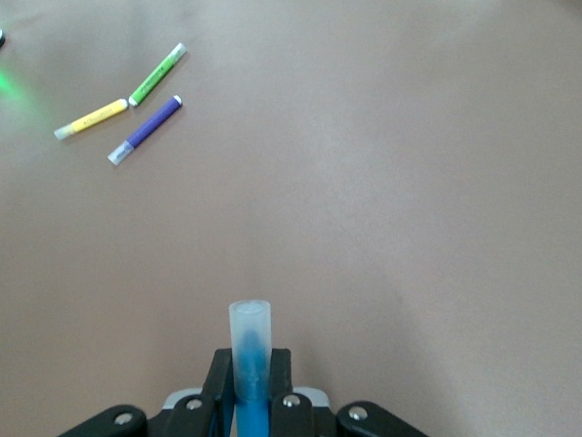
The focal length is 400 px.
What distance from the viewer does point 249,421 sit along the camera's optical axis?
14.2cm

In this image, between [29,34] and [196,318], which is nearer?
[196,318]

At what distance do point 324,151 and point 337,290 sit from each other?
161 mm

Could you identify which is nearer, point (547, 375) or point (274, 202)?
point (547, 375)

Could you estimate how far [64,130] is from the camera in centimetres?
61.8

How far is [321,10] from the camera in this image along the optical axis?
58.2cm

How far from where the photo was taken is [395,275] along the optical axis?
0.334 metres

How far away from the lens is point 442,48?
46.2 cm

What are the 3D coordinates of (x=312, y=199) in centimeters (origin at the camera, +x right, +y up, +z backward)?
(2.2, 2.0, -40.5)

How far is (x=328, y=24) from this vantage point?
1.832 feet

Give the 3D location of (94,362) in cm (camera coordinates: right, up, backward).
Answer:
(-19.4, -14.3, -38.0)

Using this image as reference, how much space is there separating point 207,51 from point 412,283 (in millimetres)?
493

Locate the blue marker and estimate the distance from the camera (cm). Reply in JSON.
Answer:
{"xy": [250, 338], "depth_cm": 14.5}

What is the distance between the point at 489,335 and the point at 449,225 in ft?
0.315

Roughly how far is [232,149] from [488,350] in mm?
341

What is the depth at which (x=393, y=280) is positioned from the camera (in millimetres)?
333

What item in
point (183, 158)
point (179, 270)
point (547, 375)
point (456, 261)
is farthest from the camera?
point (183, 158)

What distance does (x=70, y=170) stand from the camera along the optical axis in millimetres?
574
